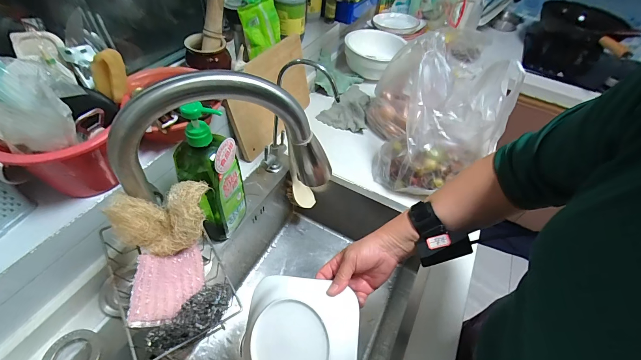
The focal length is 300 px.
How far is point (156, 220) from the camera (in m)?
0.333
